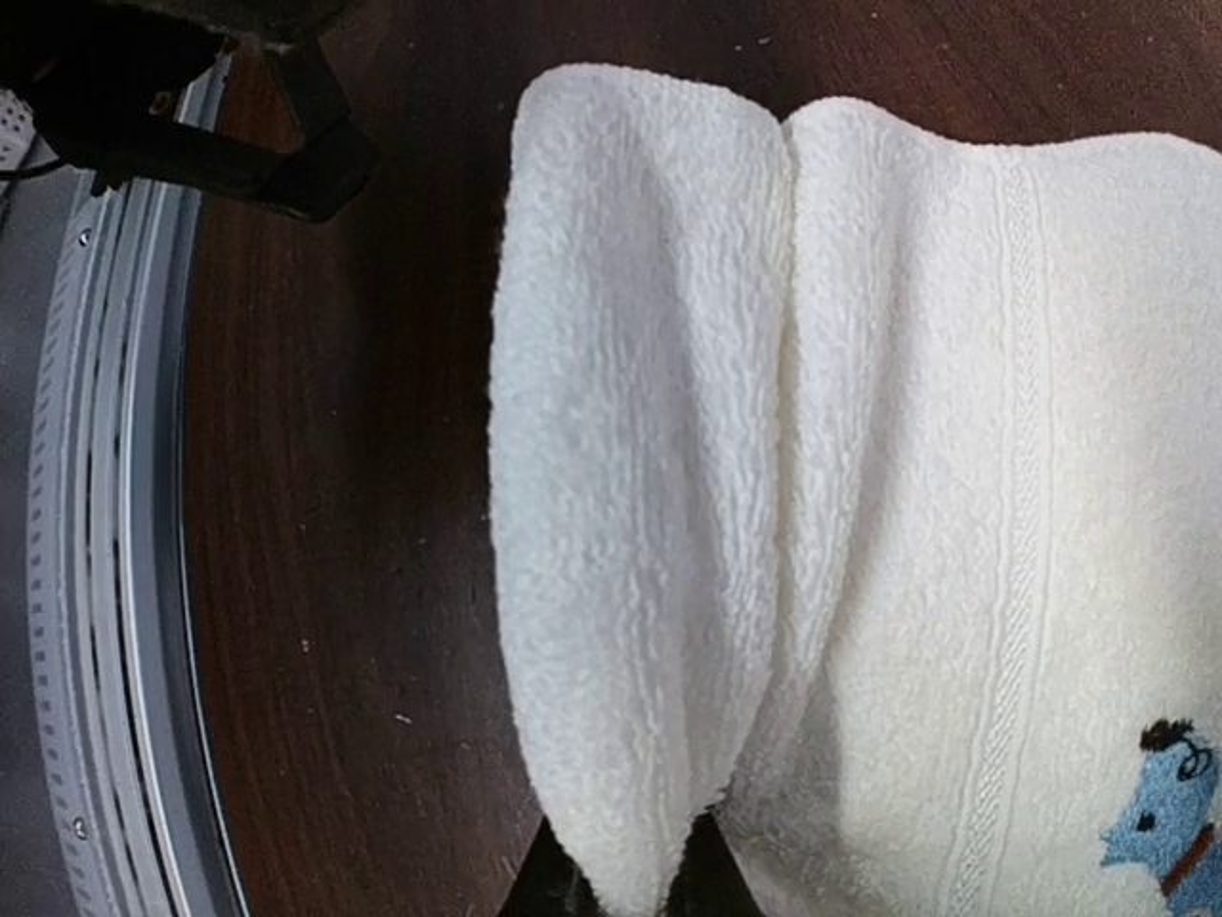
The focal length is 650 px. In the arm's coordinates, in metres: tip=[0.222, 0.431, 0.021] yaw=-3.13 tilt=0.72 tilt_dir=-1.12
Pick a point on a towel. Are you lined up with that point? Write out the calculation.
Towel: at (854, 434)
Where the gripper would land if lowered vertically: (650, 785)
Error right in the picture ≈ 0.037 m
Error up in the picture ≈ 0.052 m
Picture right, in the arm's axes = (cos(yaw), sin(yaw)) = (cos(-3.13), sin(-3.13)) = (-1.000, -0.012)
Picture up, in the arm's axes = (-sin(yaw), cos(yaw)) = (0.012, -1.000)
Move = error right × picture right + error up × picture up = 0.037 × (-1.000, -0.012) + 0.052 × (0.012, -1.000) = (-0.036, -0.052) m
Goal = tip + move = (0.222, 0.431) + (-0.036, -0.052) = (0.186, 0.379) m
Distance to move = √((-0.036)² + (-0.052)²) = 0.063 m
Lined up (within 0.02 m)? 0.063 ≥ 0.02, so no
